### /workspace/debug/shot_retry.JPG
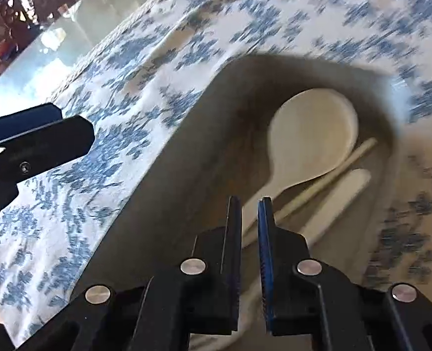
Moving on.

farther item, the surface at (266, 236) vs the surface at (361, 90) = the surface at (361, 90)
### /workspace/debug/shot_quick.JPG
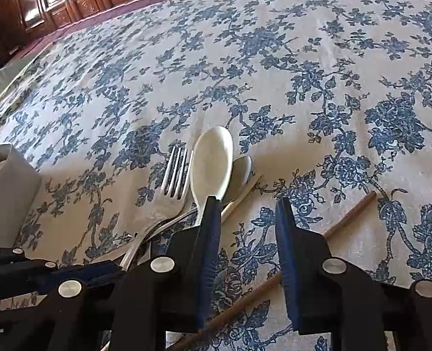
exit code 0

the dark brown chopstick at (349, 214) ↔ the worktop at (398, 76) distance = 156 mm
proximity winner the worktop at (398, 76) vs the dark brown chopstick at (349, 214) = the dark brown chopstick
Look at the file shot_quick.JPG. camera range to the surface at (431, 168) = 173 mm
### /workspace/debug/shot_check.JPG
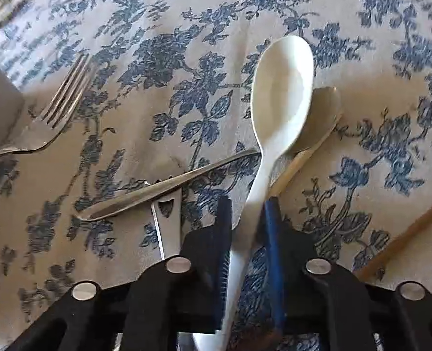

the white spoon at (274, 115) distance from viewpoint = 144 mm
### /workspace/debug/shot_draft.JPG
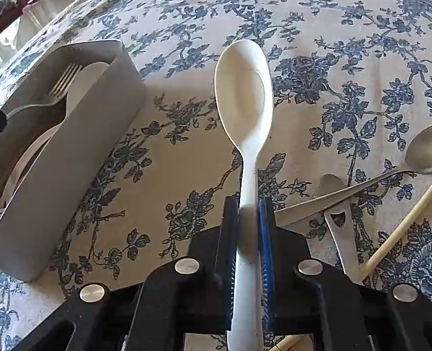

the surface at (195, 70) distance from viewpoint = 268 mm
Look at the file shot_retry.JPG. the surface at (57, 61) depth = 463 mm
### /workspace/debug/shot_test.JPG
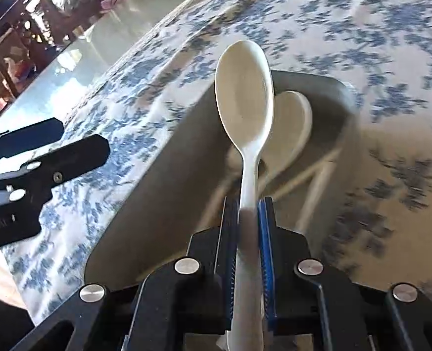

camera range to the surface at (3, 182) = 112 mm
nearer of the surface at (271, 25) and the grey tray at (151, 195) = the grey tray at (151, 195)
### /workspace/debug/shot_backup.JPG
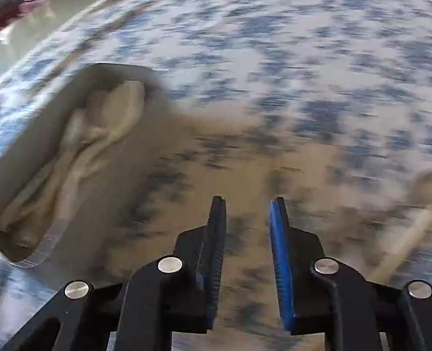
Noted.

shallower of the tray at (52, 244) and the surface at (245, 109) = the tray at (52, 244)
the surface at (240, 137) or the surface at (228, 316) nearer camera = the surface at (228, 316)
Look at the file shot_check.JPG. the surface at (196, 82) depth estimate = 182 mm
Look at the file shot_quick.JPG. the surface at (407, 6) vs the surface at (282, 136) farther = the surface at (407, 6)
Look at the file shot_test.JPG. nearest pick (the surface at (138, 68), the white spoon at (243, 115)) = the white spoon at (243, 115)
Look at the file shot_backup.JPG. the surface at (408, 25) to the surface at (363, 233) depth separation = 156 mm
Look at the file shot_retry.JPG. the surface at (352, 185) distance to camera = 170 mm
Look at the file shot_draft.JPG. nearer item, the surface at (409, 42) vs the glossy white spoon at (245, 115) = the glossy white spoon at (245, 115)
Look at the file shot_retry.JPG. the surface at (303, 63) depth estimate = 181 mm
